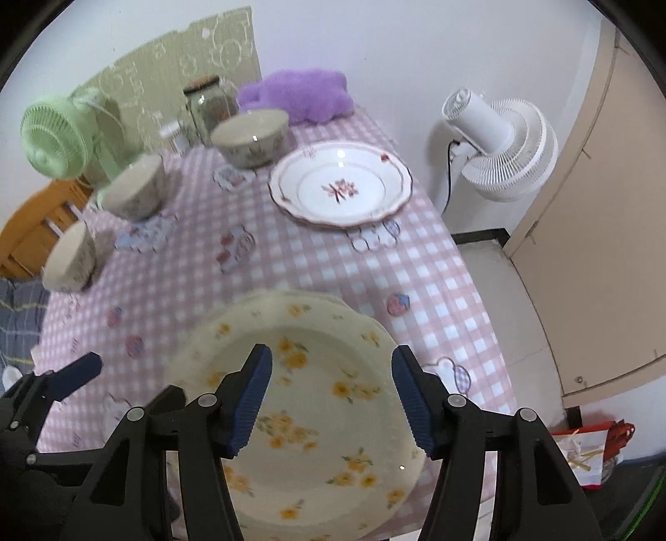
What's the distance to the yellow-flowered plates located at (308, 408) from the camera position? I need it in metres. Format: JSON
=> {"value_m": 0.190}
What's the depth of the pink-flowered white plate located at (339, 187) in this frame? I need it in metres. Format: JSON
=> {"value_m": 0.321}
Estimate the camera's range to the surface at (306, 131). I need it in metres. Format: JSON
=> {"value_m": 0.417}
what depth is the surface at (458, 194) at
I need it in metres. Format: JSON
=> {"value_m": 0.850}
